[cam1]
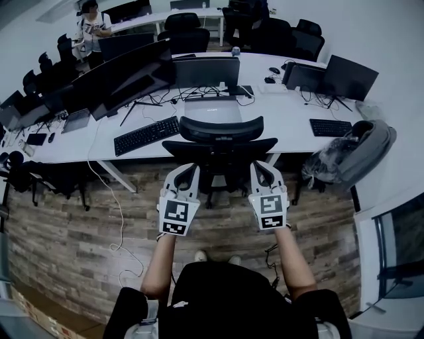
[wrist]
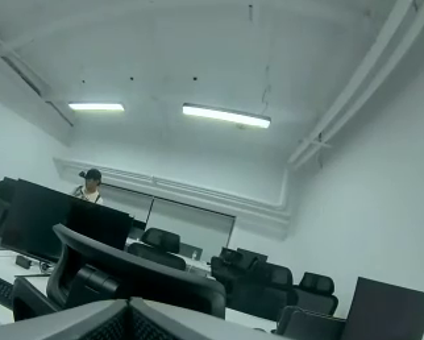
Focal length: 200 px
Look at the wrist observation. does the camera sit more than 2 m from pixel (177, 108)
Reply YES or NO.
YES
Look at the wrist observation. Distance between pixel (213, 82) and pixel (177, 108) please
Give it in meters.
0.93 m
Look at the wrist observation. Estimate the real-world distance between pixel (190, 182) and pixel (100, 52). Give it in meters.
2.69 m
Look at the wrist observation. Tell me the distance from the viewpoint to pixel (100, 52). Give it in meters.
2.57 m
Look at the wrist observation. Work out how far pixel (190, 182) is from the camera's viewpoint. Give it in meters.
3.78 m
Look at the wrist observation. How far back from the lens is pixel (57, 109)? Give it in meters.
3.75 m
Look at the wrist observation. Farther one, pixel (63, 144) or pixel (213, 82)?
Pixel (63, 144)
